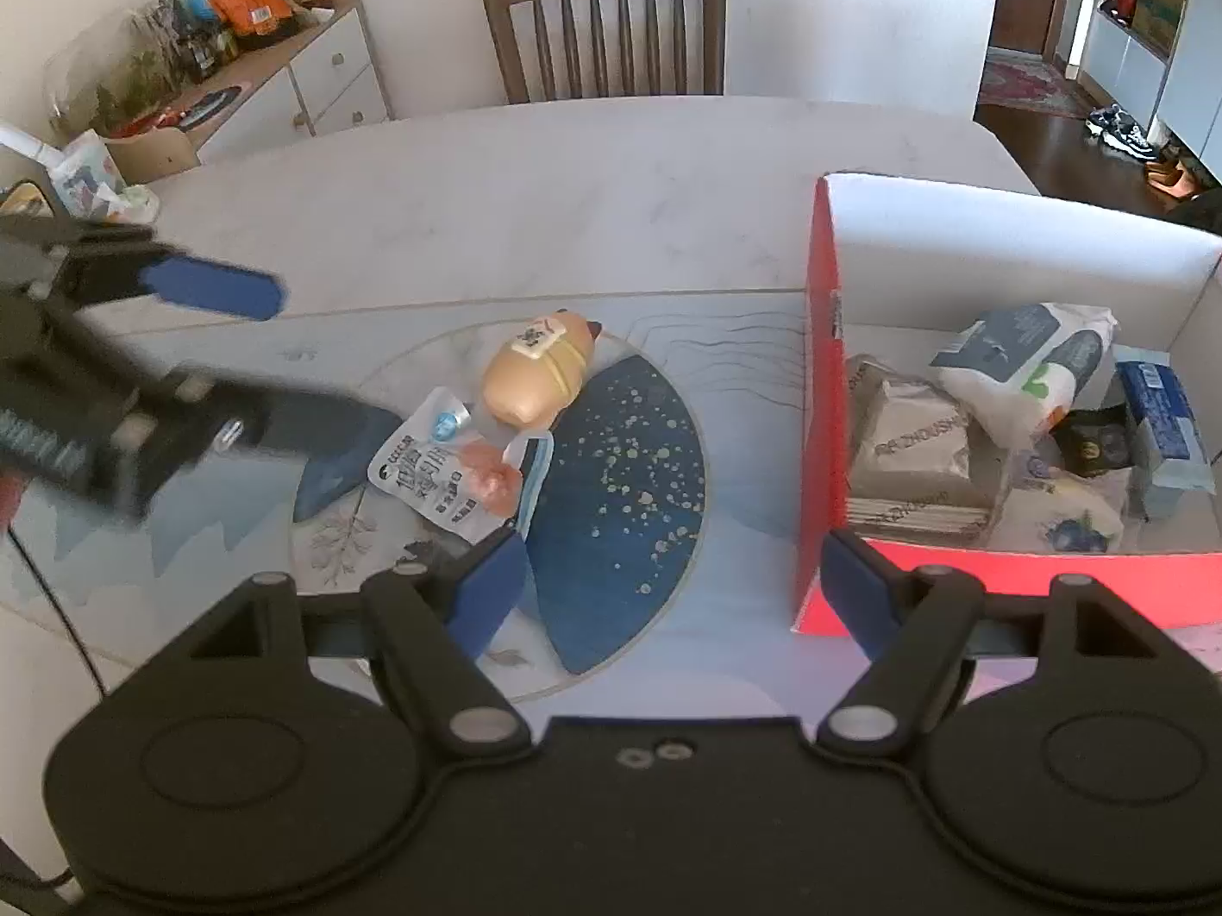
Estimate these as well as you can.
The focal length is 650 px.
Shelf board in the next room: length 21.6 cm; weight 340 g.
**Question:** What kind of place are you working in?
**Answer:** A home, at a dining table

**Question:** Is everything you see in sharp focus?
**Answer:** No, the dark gripper parts at the left look blurry, while the items on the table are clearer.

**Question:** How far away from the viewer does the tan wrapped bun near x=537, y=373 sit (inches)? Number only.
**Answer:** 12.8

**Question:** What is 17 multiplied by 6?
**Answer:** 102

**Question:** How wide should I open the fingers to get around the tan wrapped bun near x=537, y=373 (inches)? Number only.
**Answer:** 1.9

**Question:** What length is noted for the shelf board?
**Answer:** 21.6 cm

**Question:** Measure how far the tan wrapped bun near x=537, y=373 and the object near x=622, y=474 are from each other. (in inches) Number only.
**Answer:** 2.7

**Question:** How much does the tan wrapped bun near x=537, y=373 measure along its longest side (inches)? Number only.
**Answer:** 2.7

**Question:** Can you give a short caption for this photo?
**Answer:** A robot gripper hovers over a table with packaged snacks and an open red box with more packets inside.

